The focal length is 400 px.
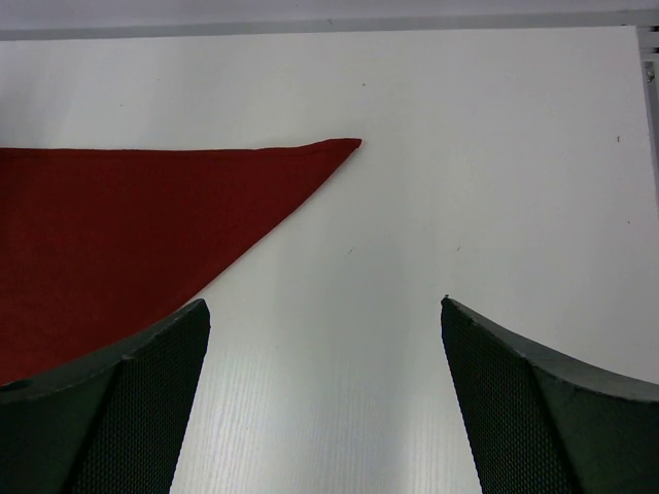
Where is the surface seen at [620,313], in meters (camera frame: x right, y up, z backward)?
(0.261, -0.058, -0.354)

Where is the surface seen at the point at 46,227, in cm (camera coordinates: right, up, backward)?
(-32.7, 2.3, -46.5)

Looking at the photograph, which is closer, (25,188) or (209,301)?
(209,301)

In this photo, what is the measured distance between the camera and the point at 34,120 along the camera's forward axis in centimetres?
51.9

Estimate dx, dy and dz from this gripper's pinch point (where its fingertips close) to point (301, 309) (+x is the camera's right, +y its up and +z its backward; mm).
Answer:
(-24, -39, -247)

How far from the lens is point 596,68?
429 millimetres

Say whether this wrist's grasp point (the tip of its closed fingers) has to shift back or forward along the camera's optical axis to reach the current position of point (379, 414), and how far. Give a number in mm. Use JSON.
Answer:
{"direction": "forward", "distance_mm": 209}

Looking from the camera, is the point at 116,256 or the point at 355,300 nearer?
the point at 355,300

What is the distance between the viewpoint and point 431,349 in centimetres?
36.8

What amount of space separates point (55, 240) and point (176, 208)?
0.490ft

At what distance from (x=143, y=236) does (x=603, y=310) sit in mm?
464

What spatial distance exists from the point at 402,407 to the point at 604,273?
0.731 ft

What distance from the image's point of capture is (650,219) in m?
0.375

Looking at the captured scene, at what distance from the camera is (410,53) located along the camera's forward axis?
467 millimetres

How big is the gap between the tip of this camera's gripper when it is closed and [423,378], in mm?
250

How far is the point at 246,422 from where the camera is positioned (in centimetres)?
37.2

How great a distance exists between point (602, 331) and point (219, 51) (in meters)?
0.523

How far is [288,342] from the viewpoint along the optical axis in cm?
38.9

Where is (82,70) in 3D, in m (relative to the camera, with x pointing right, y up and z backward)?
(-0.328, 0.238, -0.534)

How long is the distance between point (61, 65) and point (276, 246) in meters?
0.416

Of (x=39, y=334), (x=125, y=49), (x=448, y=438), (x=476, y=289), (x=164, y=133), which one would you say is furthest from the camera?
(x=125, y=49)

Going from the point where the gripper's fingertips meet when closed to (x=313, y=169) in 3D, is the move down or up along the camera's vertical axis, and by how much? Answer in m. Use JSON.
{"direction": "up", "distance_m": 0.106}

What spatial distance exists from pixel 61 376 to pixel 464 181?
39.4cm

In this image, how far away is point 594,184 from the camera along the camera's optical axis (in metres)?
0.392

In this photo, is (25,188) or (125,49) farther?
(125,49)

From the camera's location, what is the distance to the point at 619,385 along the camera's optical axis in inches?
2.81

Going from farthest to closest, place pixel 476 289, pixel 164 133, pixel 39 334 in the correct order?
pixel 164 133 > pixel 39 334 > pixel 476 289
